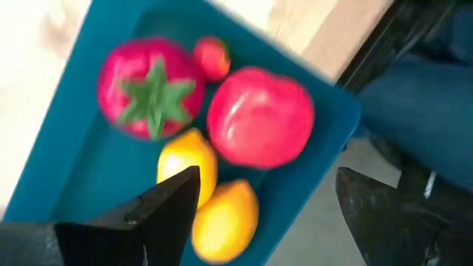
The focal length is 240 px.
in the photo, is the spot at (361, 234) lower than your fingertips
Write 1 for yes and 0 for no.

1

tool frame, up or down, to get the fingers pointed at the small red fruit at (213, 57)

Up

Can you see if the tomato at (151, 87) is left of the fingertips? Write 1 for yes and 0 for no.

1

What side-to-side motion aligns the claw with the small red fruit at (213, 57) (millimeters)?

29 mm left

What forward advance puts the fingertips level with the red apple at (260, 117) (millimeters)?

About 68 mm

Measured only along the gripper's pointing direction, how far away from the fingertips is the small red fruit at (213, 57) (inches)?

About 3.5 in

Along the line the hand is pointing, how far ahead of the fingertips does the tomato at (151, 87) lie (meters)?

About 0.052 m

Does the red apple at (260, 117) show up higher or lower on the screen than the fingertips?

Higher

